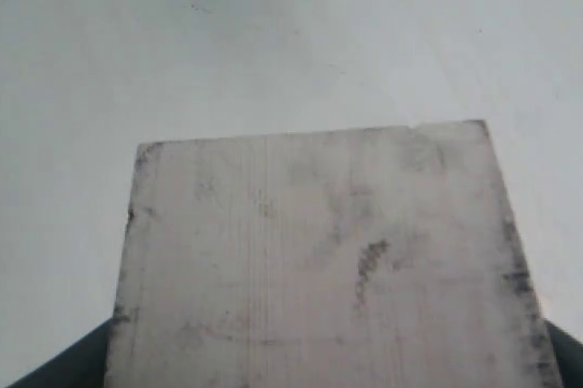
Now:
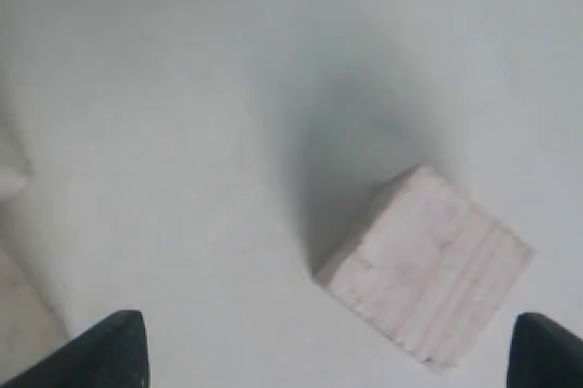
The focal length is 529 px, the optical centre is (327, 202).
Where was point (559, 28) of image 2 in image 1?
out of view
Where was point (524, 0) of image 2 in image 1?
out of view
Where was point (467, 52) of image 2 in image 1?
out of view
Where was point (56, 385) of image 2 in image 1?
on the gripper
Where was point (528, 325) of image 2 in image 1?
on the gripper
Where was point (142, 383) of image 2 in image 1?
on the gripper
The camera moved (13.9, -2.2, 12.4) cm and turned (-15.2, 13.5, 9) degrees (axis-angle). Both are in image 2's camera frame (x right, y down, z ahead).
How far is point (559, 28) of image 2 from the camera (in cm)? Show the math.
Match in image 1: out of view, so can't triangulate
Estimated depth ≈ 21.7 cm
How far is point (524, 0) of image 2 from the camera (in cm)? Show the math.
Match in image 1: out of view, so can't triangulate
Estimated depth ≈ 21.6 cm
